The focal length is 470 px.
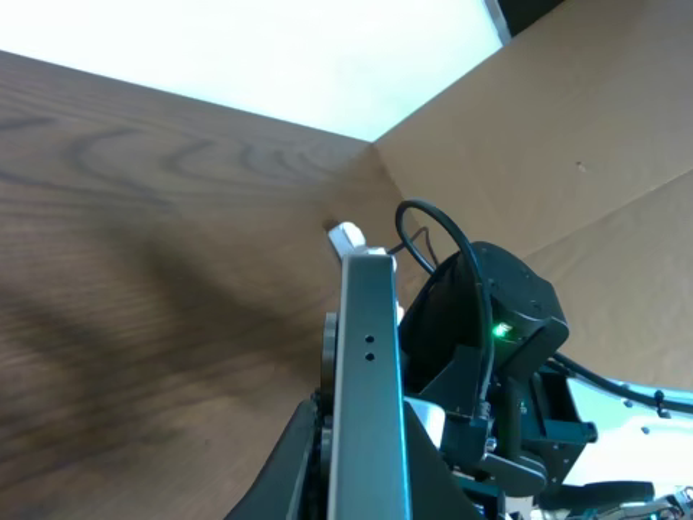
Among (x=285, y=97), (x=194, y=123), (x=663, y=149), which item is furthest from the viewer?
(x=663, y=149)

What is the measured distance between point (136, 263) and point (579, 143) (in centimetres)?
85.9

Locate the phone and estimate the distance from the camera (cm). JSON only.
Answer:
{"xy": [370, 379], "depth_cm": 7.8}

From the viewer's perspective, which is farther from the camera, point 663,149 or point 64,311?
point 663,149

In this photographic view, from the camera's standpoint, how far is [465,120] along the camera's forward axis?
3.352ft

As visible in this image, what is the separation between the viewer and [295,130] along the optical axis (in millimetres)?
819

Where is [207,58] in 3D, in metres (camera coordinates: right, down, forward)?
(-0.162, -0.235, 0.555)

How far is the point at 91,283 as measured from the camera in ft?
1.205

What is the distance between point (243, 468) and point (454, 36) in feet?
2.556

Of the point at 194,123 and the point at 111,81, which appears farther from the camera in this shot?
the point at 194,123

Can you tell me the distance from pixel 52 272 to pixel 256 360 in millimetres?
194

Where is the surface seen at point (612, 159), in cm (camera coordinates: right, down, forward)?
(52.6, -19.8, 89.5)

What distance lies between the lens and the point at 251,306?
0.502m

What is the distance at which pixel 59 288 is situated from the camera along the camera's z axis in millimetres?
345

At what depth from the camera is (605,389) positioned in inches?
10.90

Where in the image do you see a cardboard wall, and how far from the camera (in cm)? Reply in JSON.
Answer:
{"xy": [627, 159], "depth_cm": 88.3}

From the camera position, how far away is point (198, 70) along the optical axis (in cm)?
56.6

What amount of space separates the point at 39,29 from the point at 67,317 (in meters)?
0.254

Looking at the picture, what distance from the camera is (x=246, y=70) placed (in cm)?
61.8
